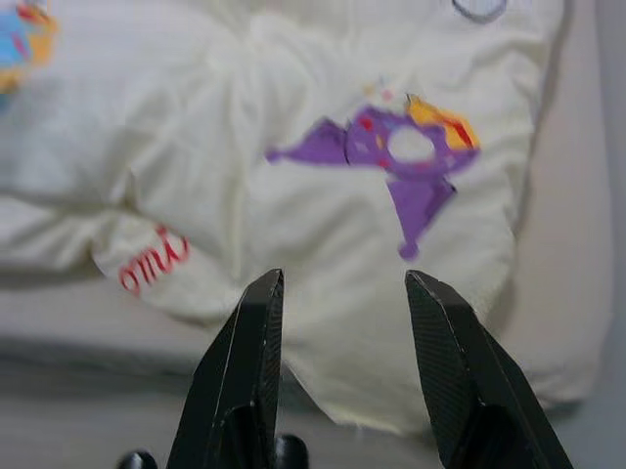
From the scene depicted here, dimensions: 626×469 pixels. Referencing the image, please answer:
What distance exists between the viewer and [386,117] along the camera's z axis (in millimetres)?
278

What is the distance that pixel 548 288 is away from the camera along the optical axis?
32.4cm

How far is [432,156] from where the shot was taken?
0.862ft

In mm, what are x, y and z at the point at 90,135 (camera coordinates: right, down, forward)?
(-154, -66, 274)

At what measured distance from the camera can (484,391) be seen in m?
0.070

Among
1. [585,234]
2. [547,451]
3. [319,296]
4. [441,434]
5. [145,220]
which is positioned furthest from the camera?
[585,234]

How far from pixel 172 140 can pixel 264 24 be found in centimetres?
12.2

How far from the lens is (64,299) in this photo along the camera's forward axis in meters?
0.328

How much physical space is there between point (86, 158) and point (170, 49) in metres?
0.102

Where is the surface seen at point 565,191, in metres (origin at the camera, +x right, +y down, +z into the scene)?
(0.223, -0.035, 0.349)

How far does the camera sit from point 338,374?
0.923ft

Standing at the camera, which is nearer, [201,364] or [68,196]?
[201,364]

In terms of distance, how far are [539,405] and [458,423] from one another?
0.59 inches

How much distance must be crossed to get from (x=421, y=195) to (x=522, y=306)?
14.6 centimetres

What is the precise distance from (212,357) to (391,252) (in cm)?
18.6

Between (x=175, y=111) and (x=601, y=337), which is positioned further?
(x=601, y=337)

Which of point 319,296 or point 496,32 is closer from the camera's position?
point 319,296

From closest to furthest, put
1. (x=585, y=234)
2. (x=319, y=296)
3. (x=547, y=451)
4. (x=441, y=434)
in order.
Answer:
(x=547, y=451), (x=441, y=434), (x=319, y=296), (x=585, y=234)

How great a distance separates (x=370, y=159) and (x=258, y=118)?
0.084 metres

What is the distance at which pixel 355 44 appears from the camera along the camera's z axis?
306 millimetres

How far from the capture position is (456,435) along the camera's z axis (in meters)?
0.077

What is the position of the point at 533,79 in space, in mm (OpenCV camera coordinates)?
(167, -114, 300)

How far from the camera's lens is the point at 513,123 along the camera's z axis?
283mm
